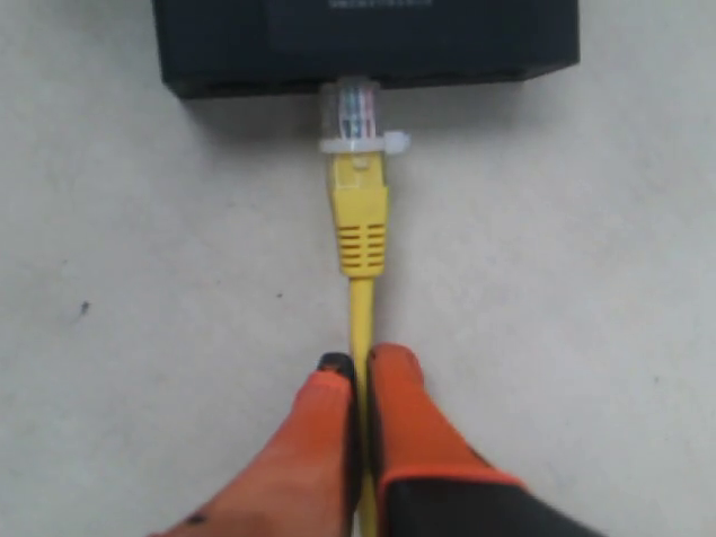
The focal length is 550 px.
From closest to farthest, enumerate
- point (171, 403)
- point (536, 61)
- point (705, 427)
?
1. point (536, 61)
2. point (171, 403)
3. point (705, 427)

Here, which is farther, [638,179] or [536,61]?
[638,179]

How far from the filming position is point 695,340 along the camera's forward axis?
0.502ft

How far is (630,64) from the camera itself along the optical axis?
0.452ft

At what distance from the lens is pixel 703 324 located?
0.153 m

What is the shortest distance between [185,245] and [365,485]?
0.064m

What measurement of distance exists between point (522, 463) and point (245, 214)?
0.096 metres

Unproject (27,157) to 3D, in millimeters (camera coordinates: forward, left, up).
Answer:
(116, 69, 23)

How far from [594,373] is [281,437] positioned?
0.320 ft

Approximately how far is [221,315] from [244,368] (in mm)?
14

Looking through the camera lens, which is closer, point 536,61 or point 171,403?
point 536,61

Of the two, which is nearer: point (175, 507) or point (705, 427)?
point (175, 507)

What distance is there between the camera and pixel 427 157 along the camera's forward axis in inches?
5.19

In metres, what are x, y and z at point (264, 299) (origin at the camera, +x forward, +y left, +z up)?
(0.130, 0.022, -0.007)

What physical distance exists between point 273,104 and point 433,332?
6.7 centimetres

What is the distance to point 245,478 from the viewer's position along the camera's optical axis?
0.074 m

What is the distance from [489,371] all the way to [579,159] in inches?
2.28

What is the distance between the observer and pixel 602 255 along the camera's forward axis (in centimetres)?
14.4

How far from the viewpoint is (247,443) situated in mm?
134

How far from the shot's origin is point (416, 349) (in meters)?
0.139

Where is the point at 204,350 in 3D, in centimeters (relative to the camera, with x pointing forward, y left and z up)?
(12.9, 3.5, -1.9)

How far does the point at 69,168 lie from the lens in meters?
0.118

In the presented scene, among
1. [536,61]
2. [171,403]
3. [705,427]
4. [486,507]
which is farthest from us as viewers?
[705,427]
